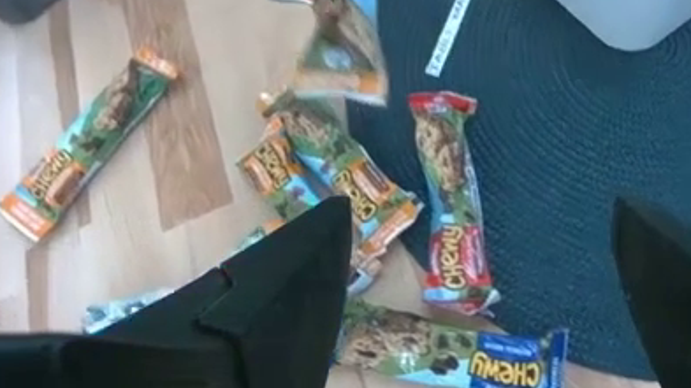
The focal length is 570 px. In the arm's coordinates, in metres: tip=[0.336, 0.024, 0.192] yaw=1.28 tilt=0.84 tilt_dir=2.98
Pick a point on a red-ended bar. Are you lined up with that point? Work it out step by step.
Red-ended bar: at (449, 197)
Spot straight below the gripper: (502, 338)
Gap right in the image ≈ -0.024 m
Gap up in the image ≈ 0.071 m
Image right, in the arm's axes = (cos(yaw), sin(yaw)) = (cos(1.28), sin(1.28)) = (0.287, 0.958)
Image up, in the arm's axes = (-sin(yaw), cos(yaw)) = (-0.958, 0.287)
Move = gap right × image right + gap up × image up = -0.024 × (0.287, 0.958) + 0.071 × (-0.958, 0.287) = (-0.075, -0.003) m
Target = tip + move = (0.336, 0.024) + (-0.075, -0.003) = (0.261, 0.021) m
Distance to move = √((-0.075)² + (-0.003)²) = 0.075 m
Lined up (within 0.02 m)? 0.075 ≥ 0.02, so no
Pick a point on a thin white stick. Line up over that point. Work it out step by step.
Thin white stick: at (452, 21)
Spot straight below the gripper: (502, 338)
Gap right in the image ≈ -0.024 m
Gap up in the image ≈ 0.205 m
Image right, in the arm's axes = (cos(yaw), sin(yaw)) = (cos(1.28), sin(1.28)) = (0.287, 0.958)
Image up, in the arm's axes = (-sin(yaw), cos(yaw)) = (-0.958, 0.287)
Move = gap right × image right + gap up × image up = -0.024 × (0.287, 0.958) + 0.205 × (-0.958, 0.287) = (-0.203, 0.036) m
Target = tip + move = (0.336, 0.024) + (-0.203, 0.036) = (0.133, 0.060) m
Distance to move = √((-0.203)² + 0.036²) = 0.206 m
Lined up already (within 0.02 m)? 0.206 ≥ 0.02, so no
